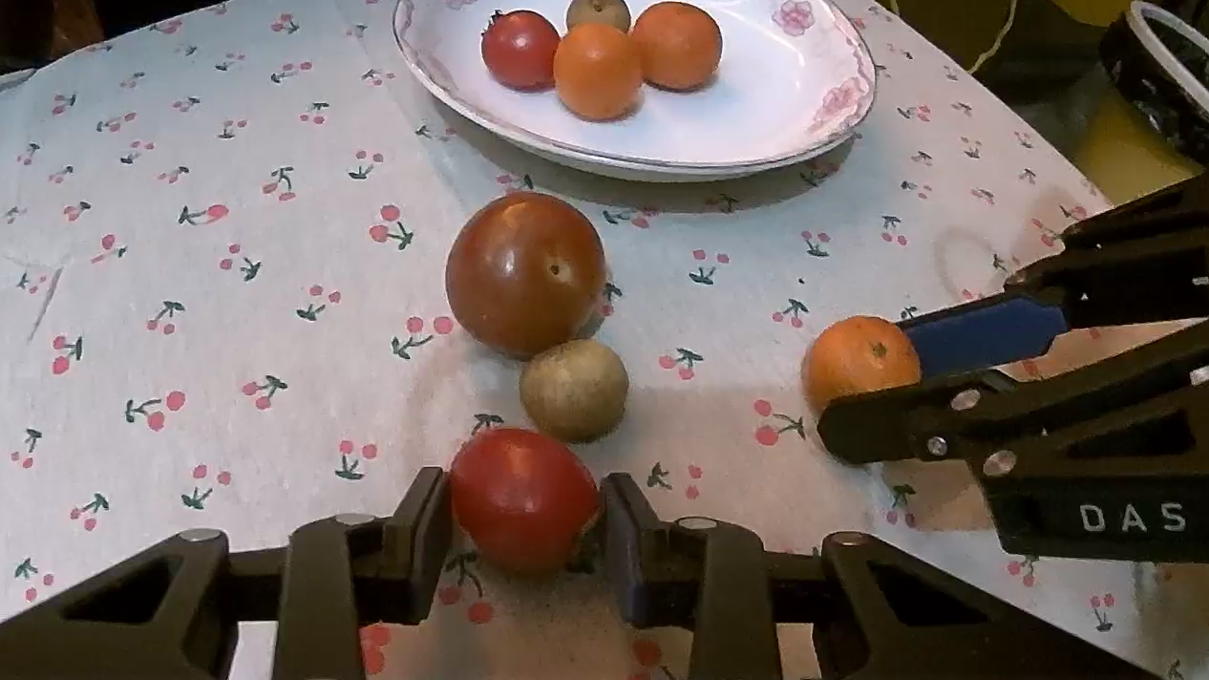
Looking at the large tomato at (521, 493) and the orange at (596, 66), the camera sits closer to the large tomato.
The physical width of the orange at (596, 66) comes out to 3.1 cm.
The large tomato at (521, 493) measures 3.1 cm across.
